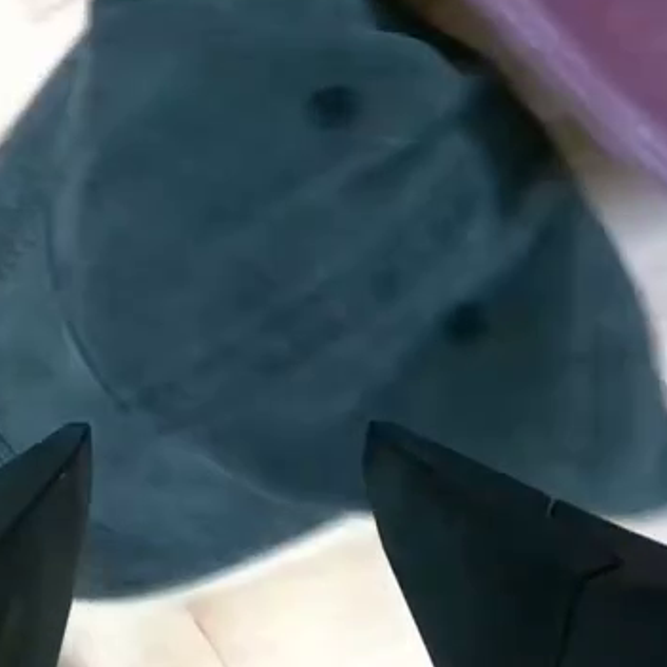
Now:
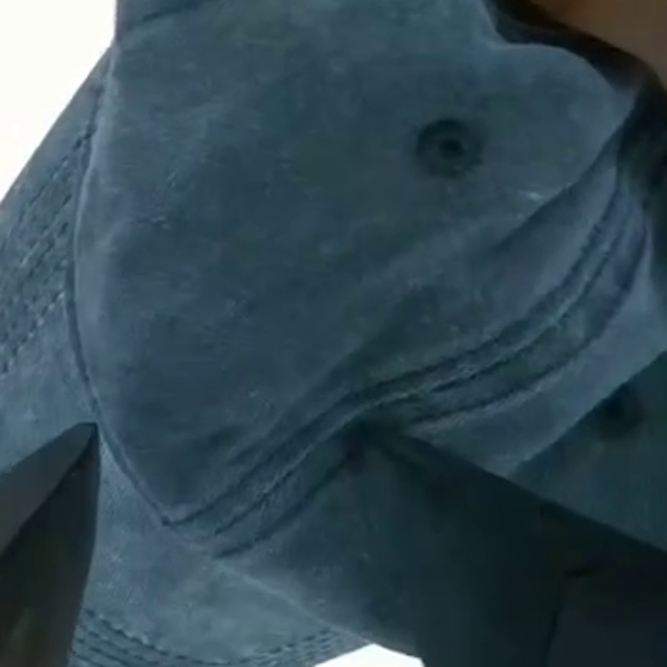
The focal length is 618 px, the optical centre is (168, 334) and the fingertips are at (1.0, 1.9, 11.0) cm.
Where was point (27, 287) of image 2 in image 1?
[11, 223]
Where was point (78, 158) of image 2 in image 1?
[57, 115]
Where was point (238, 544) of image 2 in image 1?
[177, 424]
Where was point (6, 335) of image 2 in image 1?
out of view
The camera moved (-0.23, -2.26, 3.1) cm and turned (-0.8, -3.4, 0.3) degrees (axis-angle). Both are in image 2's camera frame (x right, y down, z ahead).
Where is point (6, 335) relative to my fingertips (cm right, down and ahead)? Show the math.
Match in image 1: out of view, so can't triangulate
Depth by eye ~ 11.8 cm
Right of the camera = (x - centre x) * depth / focal length = (6 - 168) * 11.8 / 618 = -3.1 cm
Down from the camera = (y - centre y) * depth / focal length = (335 - 334) * 11.8 / 618 = 0.0 cm
From the fingertips = (right, down, depth) - fingertips = (-3.1, 0.0, 11.8) - (1.0, 1.9, 11.0) = (-4.1, -1.9, 0.8) cm
Would closing now pinch that exact spot? maybe
